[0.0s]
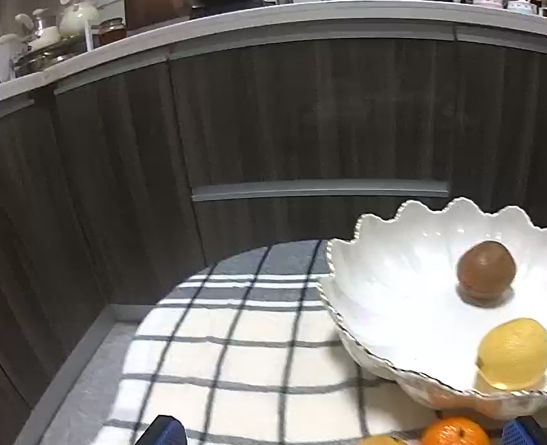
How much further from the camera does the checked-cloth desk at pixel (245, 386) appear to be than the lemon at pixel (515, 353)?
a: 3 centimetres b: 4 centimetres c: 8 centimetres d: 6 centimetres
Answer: c: 8 centimetres
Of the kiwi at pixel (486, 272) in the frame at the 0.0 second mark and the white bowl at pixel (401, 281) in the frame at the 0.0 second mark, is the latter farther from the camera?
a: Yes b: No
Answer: a: Yes
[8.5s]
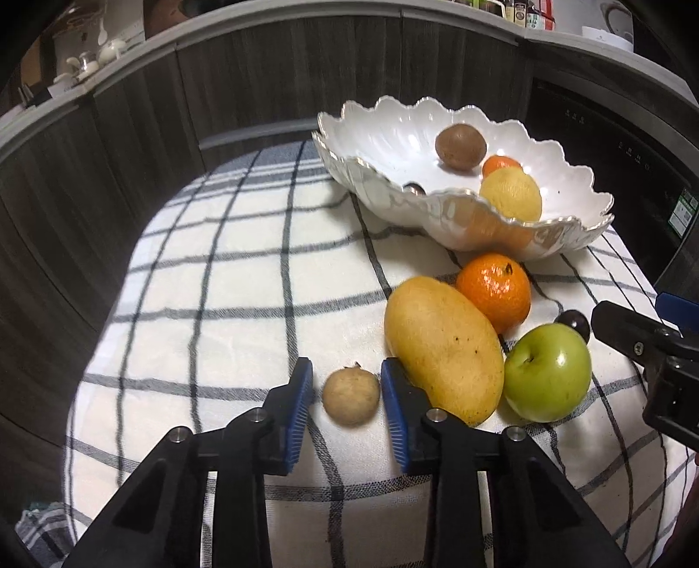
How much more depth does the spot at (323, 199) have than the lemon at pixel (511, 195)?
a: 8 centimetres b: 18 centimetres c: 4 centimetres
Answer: a: 8 centimetres
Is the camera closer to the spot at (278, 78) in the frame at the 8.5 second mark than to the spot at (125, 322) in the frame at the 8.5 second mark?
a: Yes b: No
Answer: b: No
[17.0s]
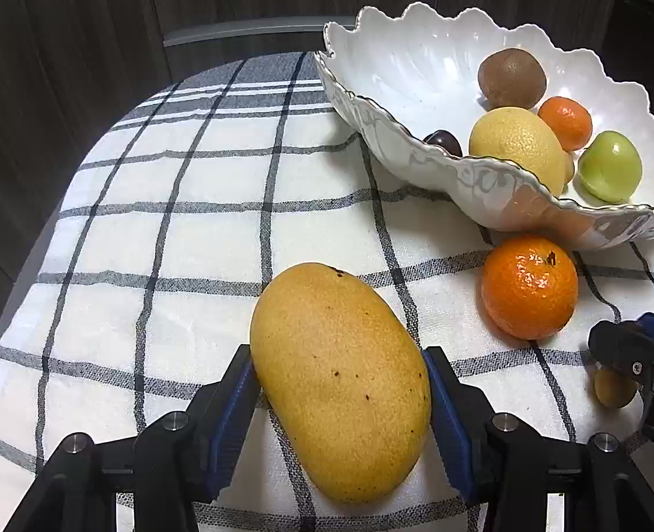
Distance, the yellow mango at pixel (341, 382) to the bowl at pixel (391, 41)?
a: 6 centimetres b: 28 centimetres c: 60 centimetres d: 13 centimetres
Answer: b: 28 centimetres
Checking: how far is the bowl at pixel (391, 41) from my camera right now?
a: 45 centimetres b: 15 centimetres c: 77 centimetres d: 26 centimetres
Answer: d: 26 centimetres
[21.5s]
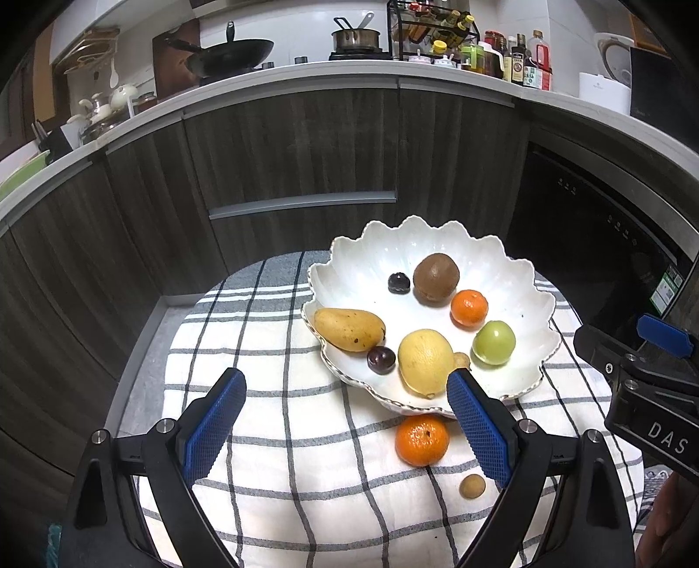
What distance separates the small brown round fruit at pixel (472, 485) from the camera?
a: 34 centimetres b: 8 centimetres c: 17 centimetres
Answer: c: 17 centimetres
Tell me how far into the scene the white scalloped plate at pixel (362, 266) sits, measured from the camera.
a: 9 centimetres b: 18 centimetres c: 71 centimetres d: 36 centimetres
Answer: d: 36 centimetres
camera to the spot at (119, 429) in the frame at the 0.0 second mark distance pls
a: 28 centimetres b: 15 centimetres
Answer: a: 28 centimetres
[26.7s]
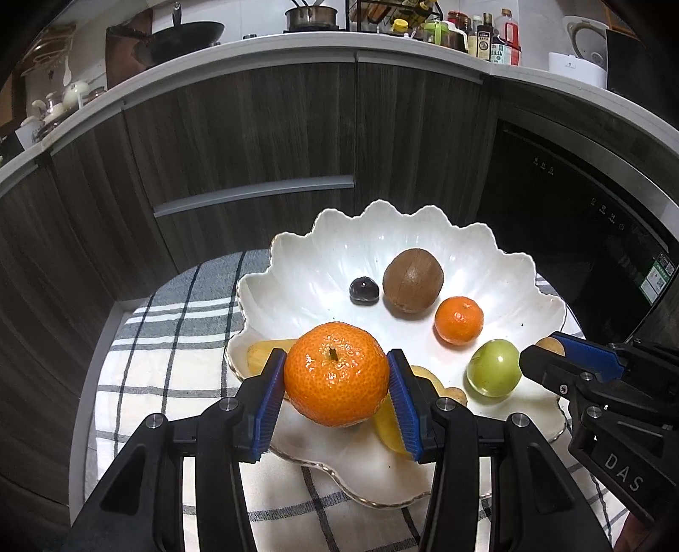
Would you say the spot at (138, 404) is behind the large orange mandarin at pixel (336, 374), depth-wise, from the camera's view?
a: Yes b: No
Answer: a: Yes
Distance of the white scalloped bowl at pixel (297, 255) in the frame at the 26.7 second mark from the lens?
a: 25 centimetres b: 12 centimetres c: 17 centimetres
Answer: a: 25 centimetres
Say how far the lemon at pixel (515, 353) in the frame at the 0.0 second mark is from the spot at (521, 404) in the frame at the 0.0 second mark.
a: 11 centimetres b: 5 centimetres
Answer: b: 5 centimetres
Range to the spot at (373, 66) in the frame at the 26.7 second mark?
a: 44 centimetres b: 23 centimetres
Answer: a: 44 centimetres
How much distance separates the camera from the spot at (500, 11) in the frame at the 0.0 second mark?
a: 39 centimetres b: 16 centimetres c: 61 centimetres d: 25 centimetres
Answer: c: 61 centimetres
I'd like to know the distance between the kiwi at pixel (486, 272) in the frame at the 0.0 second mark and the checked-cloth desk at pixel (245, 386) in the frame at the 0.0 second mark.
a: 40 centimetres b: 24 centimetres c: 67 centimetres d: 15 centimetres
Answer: b: 24 centimetres
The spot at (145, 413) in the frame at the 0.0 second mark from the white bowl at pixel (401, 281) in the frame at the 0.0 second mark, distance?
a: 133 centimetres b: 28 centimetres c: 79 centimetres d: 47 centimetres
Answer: b: 28 centimetres
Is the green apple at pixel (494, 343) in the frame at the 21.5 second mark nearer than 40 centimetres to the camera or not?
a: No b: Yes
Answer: b: Yes
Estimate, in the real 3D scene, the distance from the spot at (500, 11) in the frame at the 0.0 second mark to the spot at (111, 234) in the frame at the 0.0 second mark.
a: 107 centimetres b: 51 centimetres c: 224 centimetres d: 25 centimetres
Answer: a: 107 centimetres
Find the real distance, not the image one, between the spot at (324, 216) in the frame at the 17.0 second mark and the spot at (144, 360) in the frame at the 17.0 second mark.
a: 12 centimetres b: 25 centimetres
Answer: a: 12 centimetres
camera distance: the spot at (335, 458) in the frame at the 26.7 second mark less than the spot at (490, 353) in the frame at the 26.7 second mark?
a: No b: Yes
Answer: b: Yes
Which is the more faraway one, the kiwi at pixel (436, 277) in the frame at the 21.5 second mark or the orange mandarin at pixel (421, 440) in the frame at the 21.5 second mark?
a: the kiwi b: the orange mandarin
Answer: a: the kiwi
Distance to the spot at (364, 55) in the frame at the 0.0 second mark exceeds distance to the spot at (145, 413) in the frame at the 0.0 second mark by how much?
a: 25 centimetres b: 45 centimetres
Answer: b: 45 centimetres
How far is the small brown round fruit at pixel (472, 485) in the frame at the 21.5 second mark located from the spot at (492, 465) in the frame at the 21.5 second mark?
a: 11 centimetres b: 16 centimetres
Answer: b: 16 centimetres
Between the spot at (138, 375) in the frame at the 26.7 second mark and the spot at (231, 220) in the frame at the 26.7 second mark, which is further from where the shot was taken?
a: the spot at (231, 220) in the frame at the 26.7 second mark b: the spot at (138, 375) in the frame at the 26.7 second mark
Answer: a: the spot at (231, 220) in the frame at the 26.7 second mark
